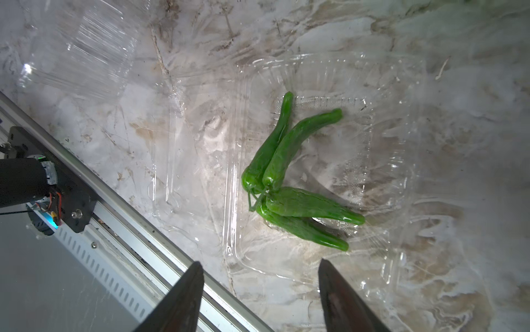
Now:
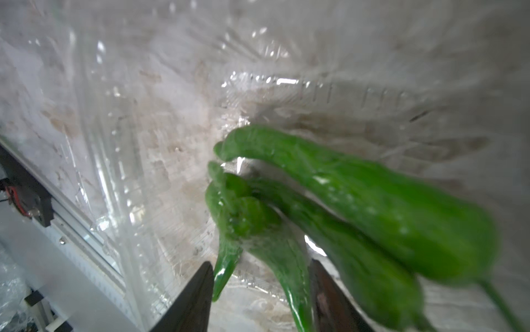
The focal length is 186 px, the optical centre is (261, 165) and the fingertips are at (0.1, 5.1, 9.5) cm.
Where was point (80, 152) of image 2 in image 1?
[156, 152]
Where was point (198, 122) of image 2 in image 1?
[266, 121]
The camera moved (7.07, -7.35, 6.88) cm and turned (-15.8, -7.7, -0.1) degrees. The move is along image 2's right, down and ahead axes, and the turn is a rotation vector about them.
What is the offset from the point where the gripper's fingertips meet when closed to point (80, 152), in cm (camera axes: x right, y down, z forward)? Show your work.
In image 1: (156, 152)
Lens distortion: small
Corrected for the turn = (156, 152) rotated by (15.8, 7.7, 0.1) degrees = (182, 100)
Parallax in x = 182 - 80 = 102 px
Pixels from centre = 182 - 261 = -79 px
Depth = (focal length * move right - pixels from centre * move ahead) / parallax = (186 * 7.07 - (-79) * 6.88) / 102 = (1315.02 - (-543.52)) / 102 = 1858.54 / 102 = 18.2 cm
Right of the camera ≈ -17.7 cm
Down from the camera ≈ -1.1 cm
Offset = (right, down, depth) - fingertips = (-17.7, -1.1, 18.2) - (0.1, 5.1, 9.5) = (-17.8, -6.2, 8.7) cm
If I closed now, would that point be between the fingertips? no
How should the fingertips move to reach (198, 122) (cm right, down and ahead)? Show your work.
In image 1: (266, 121)
Lens distortion: small
Corrected for the turn = (266, 121) rotated by (15.8, 7.7, 0.1) degrees = (294, 60)
Parallax in x = 294 - 198 = 96 px
Pixels from centre = 294 - 261 = 33 px
Depth = (focal length * move right - pixels from centre * move ahead) / parallax = (186 * 7.07 - 33 * 6.88) / 96 = (1315.02 - 227.04) / 96 = 1087.98 / 96 = 11.3 cm
Right of the camera ≈ -3.9 cm
Down from the camera ≈ -2.4 cm
Offset = (right, down, depth) - fingertips = (-3.9, -2.4, 11.3) - (0.1, 5.1, 9.5) = (-4.0, -7.5, 1.8) cm
If I closed now, would that point be between the fingertips? no
